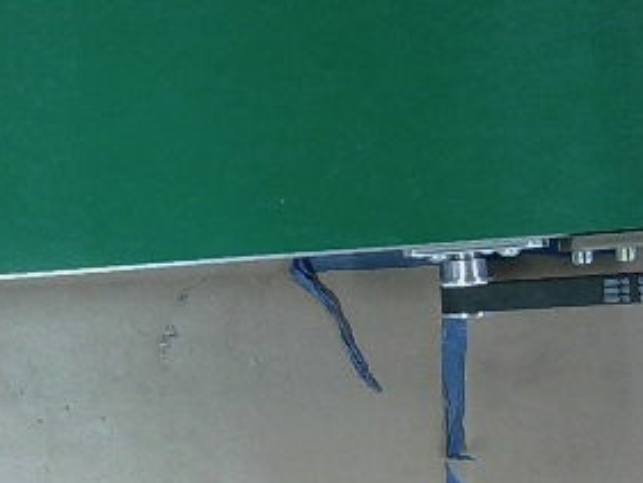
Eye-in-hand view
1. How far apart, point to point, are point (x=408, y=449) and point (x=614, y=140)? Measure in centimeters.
About 15.3 cm apart.
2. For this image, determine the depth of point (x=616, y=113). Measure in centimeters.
36.6 cm, roughly.
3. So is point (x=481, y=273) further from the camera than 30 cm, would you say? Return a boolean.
true
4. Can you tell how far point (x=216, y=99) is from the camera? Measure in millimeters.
Looks like 370 mm.
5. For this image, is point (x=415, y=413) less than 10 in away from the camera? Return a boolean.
false
